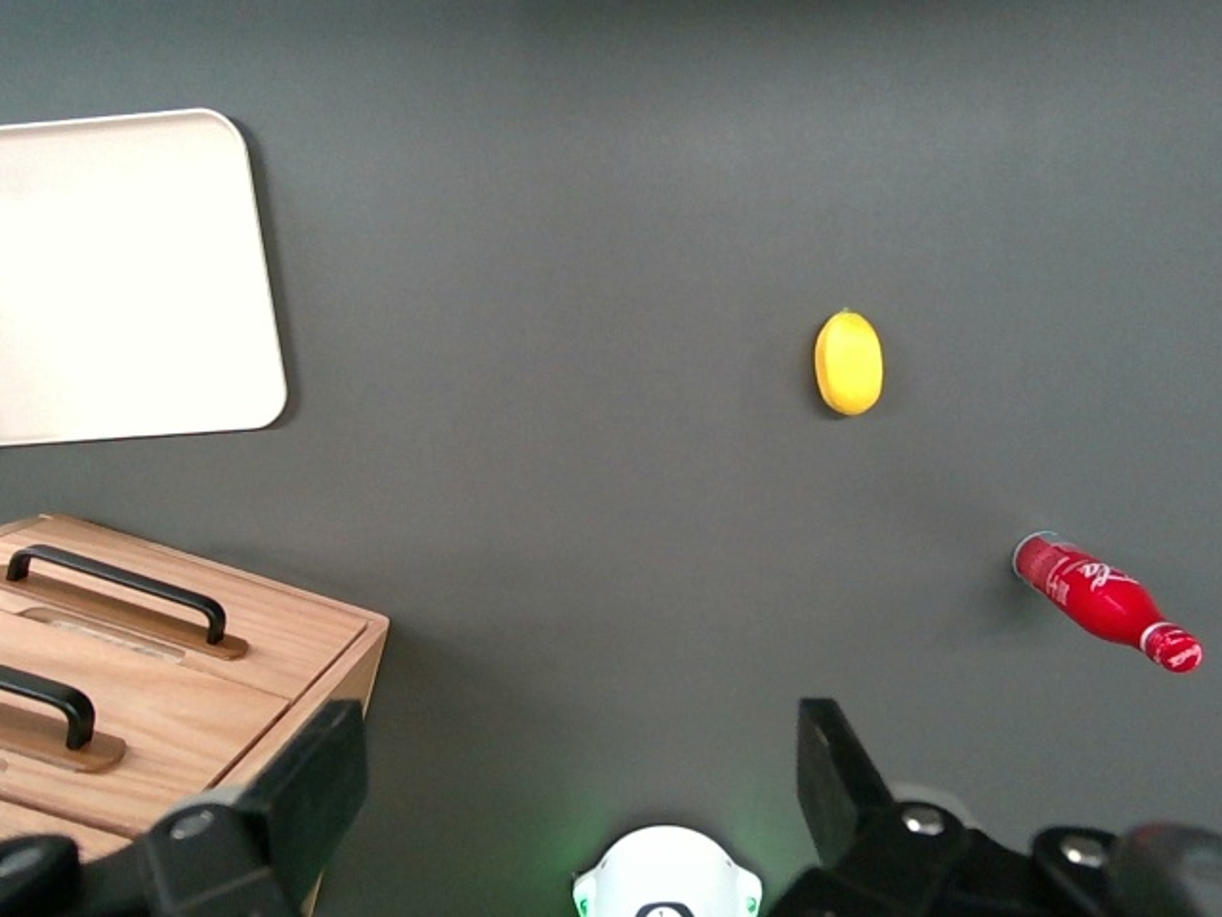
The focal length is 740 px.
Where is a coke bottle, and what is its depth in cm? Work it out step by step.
Pixel: (1100, 597)
Opposite edges: (1090, 632), (1126, 576)
Size in the image = sqrt((1126 - 1090)**2 + (632 - 576)**2) = 67 px
Actual size ~ 5.0 cm
Depth = focal length * actual size / size in the image = 740 * 5.0 / 67 = 55.2 cm
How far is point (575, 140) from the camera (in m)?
0.60
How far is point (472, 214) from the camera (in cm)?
61.1
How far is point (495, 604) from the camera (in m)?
0.68
